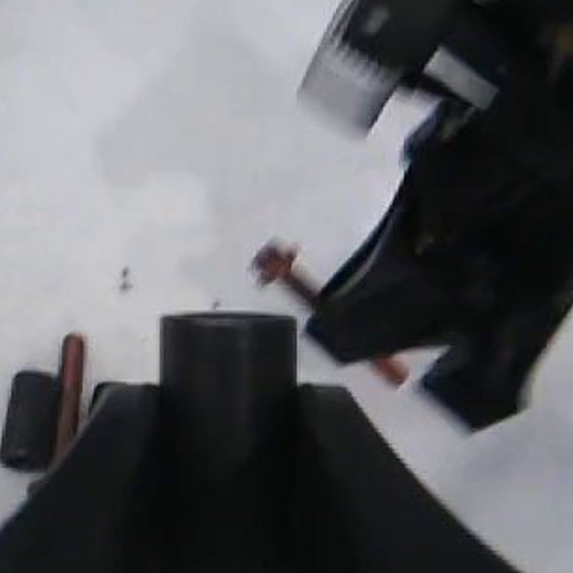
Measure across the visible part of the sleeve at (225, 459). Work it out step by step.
Physical size ≈ 1.5 cm
Endpoints: (163, 459), (296, 461)
Size in pixels = sqrt((296 - 163)^2 + (461 - 459)^2) = 133 px
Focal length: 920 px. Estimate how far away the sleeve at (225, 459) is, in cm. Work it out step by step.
Distance from the camera = focal length * physical size / size in pixels = 920 * 1.5 / 133 = 10.4 cm
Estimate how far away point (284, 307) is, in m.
0.425
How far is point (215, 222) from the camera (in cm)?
43.7
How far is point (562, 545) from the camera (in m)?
0.408
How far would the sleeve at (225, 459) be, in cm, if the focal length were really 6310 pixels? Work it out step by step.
Distance from the camera = focal length * physical size / size in pixels = 6310 * 1.5 / 133 = 71.2 cm
